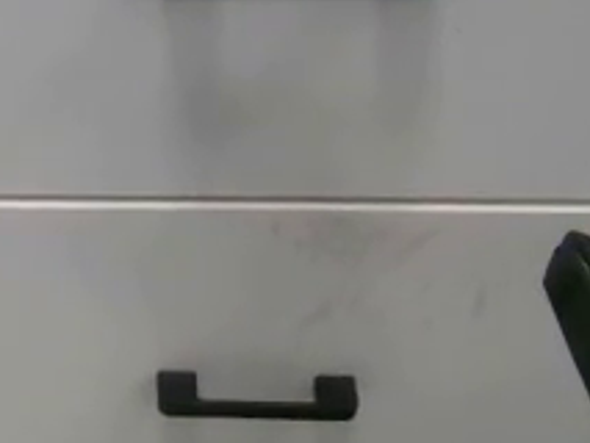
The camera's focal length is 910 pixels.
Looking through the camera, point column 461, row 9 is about 0.374 m away.
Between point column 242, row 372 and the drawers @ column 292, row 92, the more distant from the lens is point column 242, row 372.
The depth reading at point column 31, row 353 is 0.441 m.
